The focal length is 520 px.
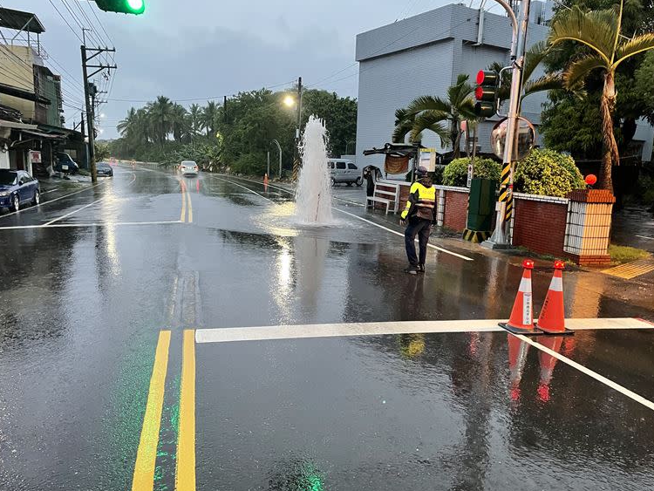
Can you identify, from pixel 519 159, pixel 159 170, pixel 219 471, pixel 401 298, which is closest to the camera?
pixel 219 471

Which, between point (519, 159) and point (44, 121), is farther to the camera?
point (44, 121)

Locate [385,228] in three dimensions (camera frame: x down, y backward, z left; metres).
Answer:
(-0.51, -15.92, -1.81)

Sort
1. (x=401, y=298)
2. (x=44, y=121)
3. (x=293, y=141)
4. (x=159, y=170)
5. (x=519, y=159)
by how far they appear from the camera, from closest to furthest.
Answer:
(x=401, y=298) → (x=519, y=159) → (x=44, y=121) → (x=293, y=141) → (x=159, y=170)

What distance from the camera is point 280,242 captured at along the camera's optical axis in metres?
12.3

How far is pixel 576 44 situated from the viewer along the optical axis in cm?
2399

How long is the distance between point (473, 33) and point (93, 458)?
116 ft

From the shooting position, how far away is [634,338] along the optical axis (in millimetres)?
6307

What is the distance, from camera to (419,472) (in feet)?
11.0

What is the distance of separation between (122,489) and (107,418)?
37.3 inches

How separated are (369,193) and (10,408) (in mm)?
19310

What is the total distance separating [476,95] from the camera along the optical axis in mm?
11467

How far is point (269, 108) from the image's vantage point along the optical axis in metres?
52.8

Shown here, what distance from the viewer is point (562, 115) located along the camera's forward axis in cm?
2570

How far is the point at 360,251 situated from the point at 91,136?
29979 millimetres

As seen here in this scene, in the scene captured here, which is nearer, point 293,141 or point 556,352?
point 556,352

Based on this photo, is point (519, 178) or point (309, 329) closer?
point (309, 329)

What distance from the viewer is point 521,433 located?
3912 millimetres

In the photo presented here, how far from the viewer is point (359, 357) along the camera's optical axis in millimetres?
5278

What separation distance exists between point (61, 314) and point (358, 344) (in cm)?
377

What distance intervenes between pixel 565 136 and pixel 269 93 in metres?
39.7

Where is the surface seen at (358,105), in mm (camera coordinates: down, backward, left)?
(-11678, -43363, -2667)

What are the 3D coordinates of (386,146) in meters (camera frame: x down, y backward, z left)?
(-4.27, -22.23, -2.57)
